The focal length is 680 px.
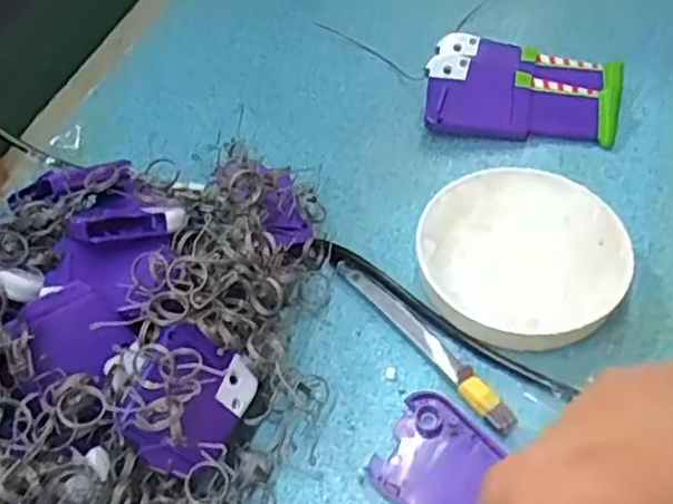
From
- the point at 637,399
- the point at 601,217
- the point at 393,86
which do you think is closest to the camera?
the point at 637,399

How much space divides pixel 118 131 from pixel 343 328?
0.739 ft

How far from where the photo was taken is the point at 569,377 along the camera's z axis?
33.1 centimetres

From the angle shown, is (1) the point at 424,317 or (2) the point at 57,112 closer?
(1) the point at 424,317

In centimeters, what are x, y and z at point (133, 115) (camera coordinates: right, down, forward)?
(-14.4, -9.7, 47.6)

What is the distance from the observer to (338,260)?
384mm

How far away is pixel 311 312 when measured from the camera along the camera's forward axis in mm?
372

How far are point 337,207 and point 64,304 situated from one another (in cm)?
17.9

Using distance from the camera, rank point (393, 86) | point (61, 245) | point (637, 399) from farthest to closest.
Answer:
1. point (393, 86)
2. point (61, 245)
3. point (637, 399)

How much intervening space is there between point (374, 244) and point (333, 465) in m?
0.131

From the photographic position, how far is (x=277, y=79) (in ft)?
1.589

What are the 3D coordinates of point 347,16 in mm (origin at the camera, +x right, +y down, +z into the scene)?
(8, -181, 520)

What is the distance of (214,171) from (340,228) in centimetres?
9.0

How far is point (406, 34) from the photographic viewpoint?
50.8 centimetres

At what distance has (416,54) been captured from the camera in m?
0.489

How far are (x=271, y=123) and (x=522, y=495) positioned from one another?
1.086 feet

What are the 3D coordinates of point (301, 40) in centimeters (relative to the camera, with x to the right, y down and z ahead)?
(-2.6, -15.8, 50.5)

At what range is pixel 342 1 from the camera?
0.531 meters

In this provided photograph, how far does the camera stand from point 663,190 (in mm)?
402

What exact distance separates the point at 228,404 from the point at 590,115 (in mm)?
285

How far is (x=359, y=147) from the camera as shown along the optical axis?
1.451 feet

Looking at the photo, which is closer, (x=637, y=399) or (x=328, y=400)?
(x=637, y=399)

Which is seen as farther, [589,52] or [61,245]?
[589,52]
